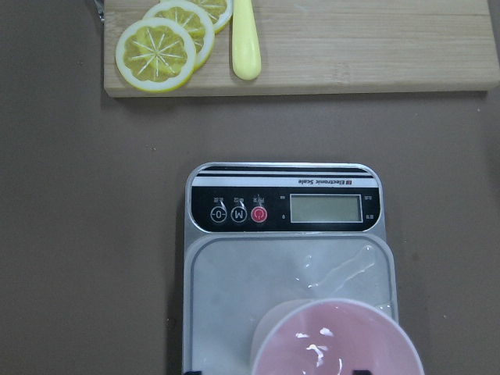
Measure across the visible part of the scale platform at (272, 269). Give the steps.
Actual span ≈ 14.2 cm
Opposite edges: (184, 269), (394, 269)
Span in the image = 394 - 184 = 210 px
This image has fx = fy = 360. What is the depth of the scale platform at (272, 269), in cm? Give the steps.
Depth = focal length · actual span / span in the image = 360 · 14.2 / 210 = 24.3 cm
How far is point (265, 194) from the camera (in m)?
0.266
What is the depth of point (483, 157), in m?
0.314
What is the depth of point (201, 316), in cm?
23.0
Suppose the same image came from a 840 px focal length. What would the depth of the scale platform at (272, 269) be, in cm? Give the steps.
Depth = focal length · actual span / span in the image = 840 · 14.2 / 210 = 56.8 cm
